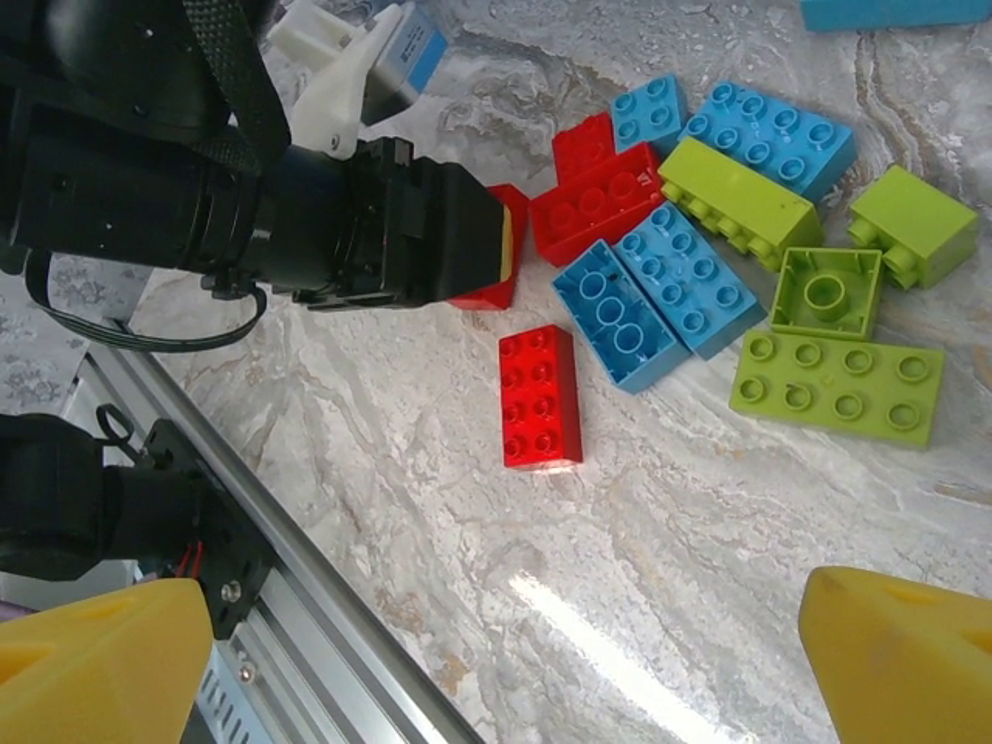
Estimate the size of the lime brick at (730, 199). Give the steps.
Actual span ≈ 6.7 cm
Opposite edges: (665, 159), (804, 244)
Span in the image = √((804 − 665)² + (244 − 159)²) = 163 px
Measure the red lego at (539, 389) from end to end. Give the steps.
Actual span ≈ 6.5 cm
Opposite edges: (536, 328), (543, 469)
Span in the image = √((543 − 536)² + (469 − 328)²) = 141 px
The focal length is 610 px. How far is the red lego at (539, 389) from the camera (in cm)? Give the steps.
Distance = focal length × actual span / span in the image = 610 × 6.5 / 141 = 28.1 cm
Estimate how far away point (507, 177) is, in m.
0.35
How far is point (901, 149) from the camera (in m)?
0.23
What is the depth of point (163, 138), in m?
0.18
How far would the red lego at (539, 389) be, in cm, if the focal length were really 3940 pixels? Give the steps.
Distance = focal length × actual span / span in the image = 3940 × 6.5 / 141 = 181.6 cm
